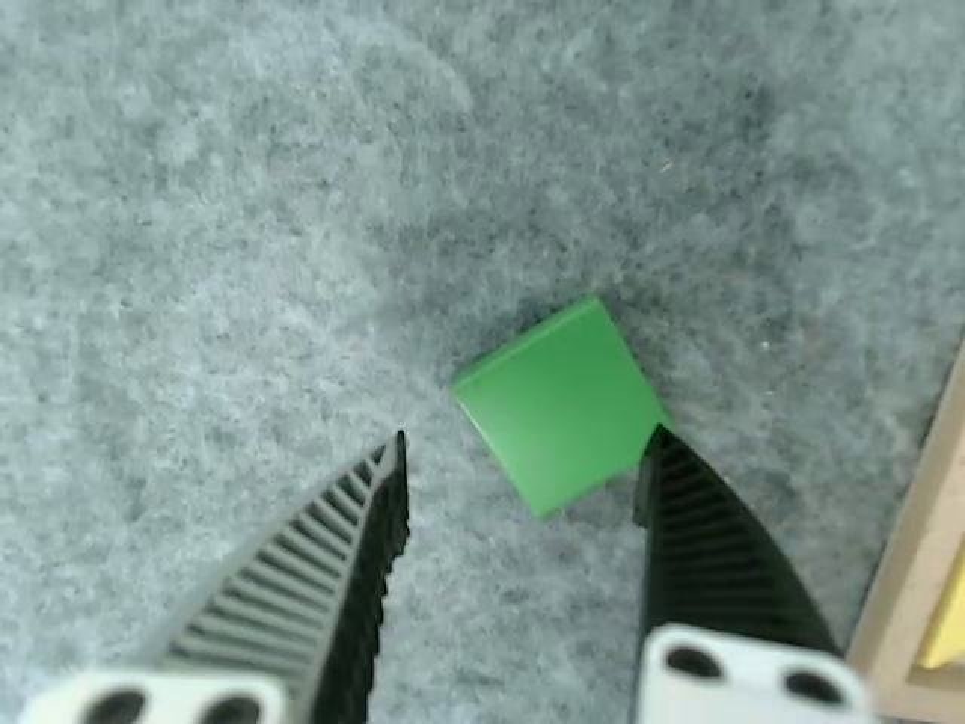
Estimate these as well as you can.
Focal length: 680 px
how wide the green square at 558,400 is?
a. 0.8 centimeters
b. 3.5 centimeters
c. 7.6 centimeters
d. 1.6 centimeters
b

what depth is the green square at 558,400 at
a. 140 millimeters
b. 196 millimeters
a

